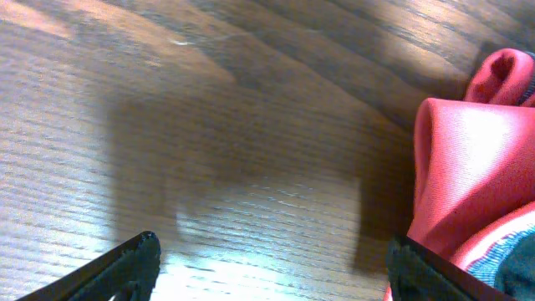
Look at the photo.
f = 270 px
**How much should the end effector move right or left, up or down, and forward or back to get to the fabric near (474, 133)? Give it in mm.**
right 76, then up 35, then forward 20

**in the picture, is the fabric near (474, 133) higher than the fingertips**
yes

